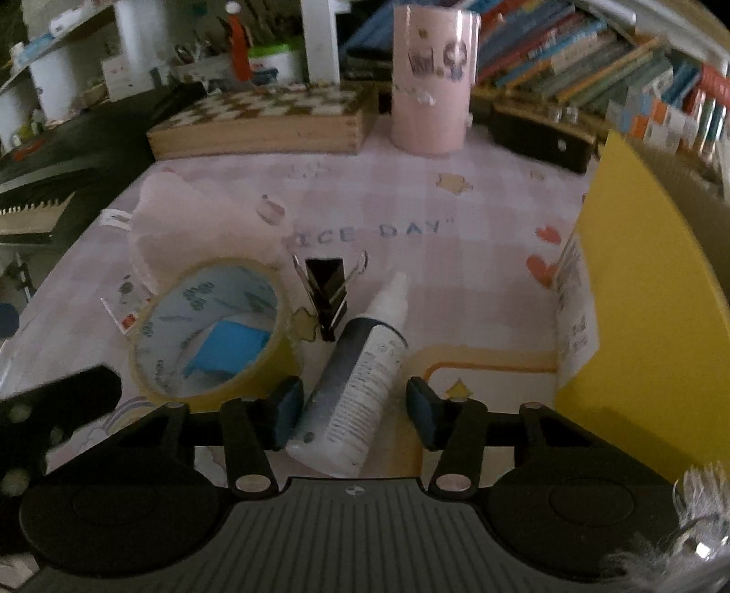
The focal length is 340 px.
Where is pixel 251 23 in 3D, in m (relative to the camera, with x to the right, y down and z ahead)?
(-0.193, -0.537, 0.470)

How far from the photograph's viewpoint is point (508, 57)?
0.38m

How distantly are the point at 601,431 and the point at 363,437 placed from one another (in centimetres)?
9.8

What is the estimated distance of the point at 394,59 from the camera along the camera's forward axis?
10.97 inches

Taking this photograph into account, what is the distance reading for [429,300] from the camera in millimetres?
206

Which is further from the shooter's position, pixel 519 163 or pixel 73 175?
pixel 73 175

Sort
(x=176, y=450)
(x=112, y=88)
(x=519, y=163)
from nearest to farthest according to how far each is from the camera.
(x=176, y=450) → (x=519, y=163) → (x=112, y=88)

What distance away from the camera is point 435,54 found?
0.807 feet

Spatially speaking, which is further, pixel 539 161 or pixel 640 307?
pixel 539 161

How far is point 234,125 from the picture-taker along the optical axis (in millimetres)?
328

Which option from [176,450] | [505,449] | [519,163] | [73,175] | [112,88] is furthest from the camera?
[112,88]

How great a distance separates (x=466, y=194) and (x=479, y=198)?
0.040 feet

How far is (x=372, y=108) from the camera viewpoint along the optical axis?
37.5 centimetres

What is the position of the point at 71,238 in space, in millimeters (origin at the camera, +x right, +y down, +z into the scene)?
(-322, -75, 289)

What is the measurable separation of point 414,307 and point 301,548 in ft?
0.57

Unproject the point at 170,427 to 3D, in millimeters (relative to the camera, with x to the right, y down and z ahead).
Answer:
(-45, 31, 73)

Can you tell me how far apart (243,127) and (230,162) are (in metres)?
0.04

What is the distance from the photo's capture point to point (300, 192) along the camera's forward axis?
0.29 meters

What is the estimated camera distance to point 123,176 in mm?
344

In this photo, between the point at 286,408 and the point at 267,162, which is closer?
the point at 286,408

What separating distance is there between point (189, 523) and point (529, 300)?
0.714 feet

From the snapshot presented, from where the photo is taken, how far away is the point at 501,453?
0.460 ft

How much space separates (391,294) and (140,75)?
28.27 inches
